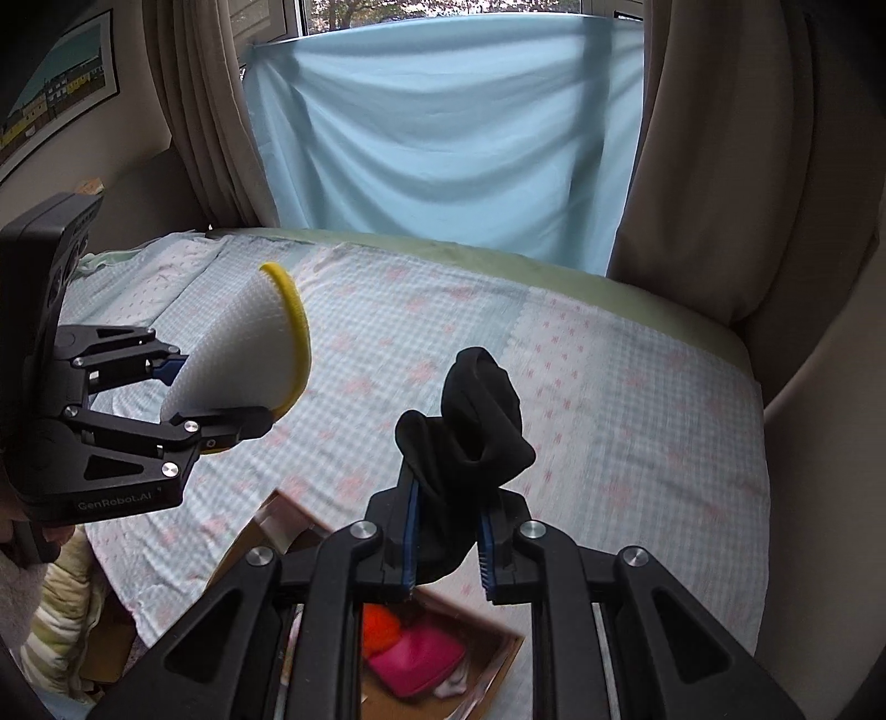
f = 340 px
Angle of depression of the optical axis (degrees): 51°
